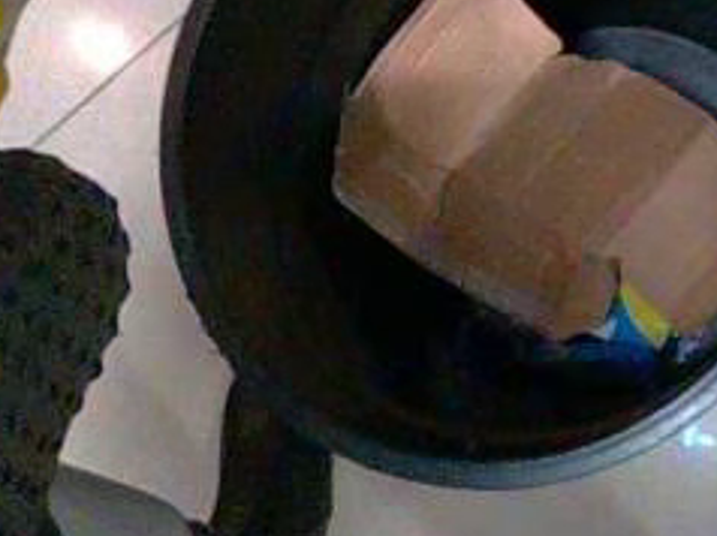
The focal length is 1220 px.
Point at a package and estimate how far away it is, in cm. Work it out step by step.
Position in the image: (546, 179)
Endpoints: (477, 292), (635, 72)
Apparent span = √((635 − 477)² + (292 − 72)²) = 271 px
Real span ≈ 13.2 cm
Depth = focal length × real span ÷ apparent span = 1220 × 13.2 ÷ 271 = 59.4 cm
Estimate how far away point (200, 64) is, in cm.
48.2
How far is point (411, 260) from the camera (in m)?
0.591
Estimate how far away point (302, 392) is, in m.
0.454
